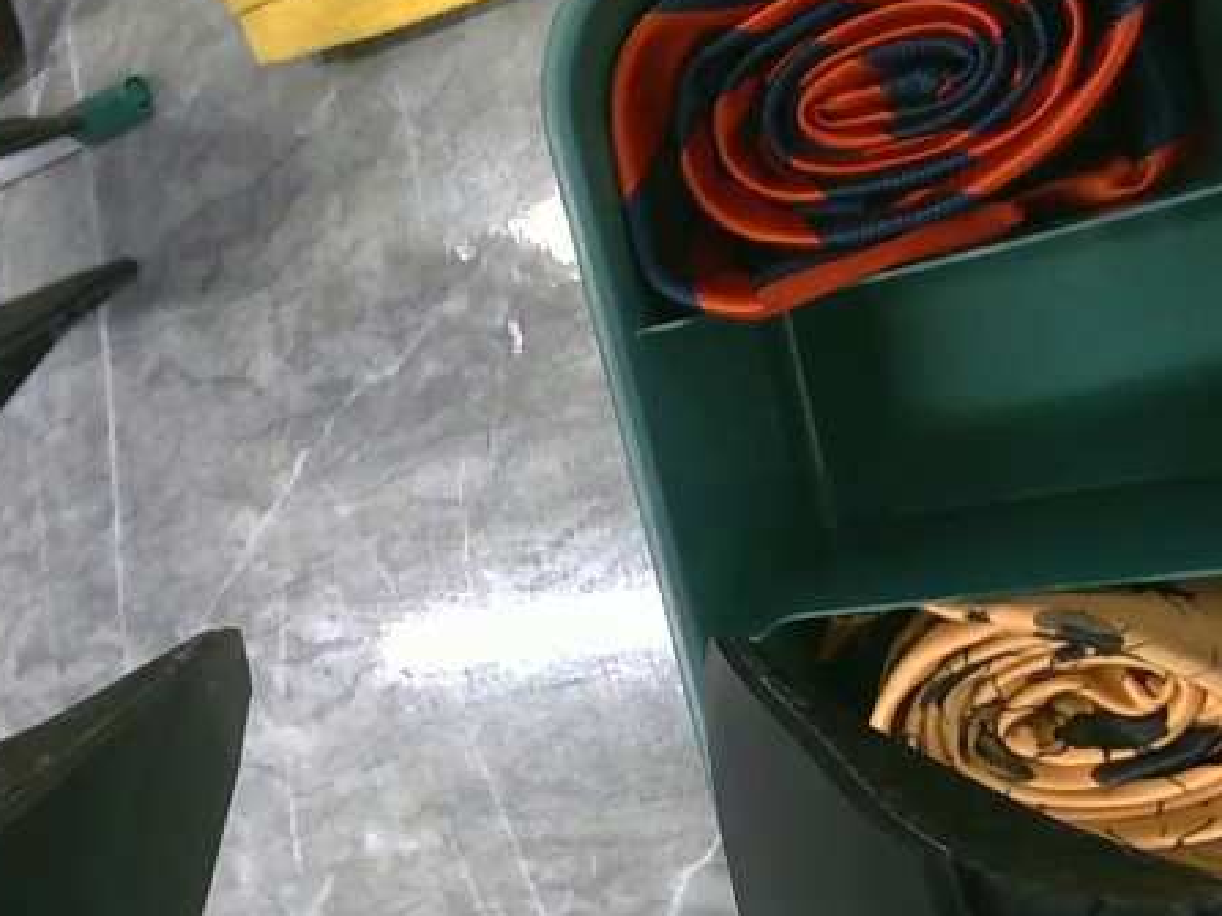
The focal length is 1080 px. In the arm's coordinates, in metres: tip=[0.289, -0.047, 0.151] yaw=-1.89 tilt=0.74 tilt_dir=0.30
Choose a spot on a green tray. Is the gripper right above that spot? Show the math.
Green tray: at (1116, 397)
Going straight down, the gripper lands at: (628, 544)
Error right in the image ≈ 0.075 m
Error up in the image ≈ 0.021 m
Image right, in the arm's axes = (cos(yaw), sin(yaw)) = (cos(-1.89), sin(-1.89)) = (-0.314, -0.949)
Image up, in the arm's axes = (-sin(yaw), cos(yaw)) = (0.949, -0.314)
Move = error right × image right + error up × image up = 0.075 × (-0.314, -0.949) + 0.021 × (0.949, -0.314) = (-0.004, -0.078) m
New position = tip + move = (0.289, -0.047) + (-0.004, -0.078) = (0.285, -0.125) m
Length of the move = √((-0.004)² + (-0.078)²) = 0.078 m
Lined up (within 0.02 m)? 0.078 ≥ 0.02, so no
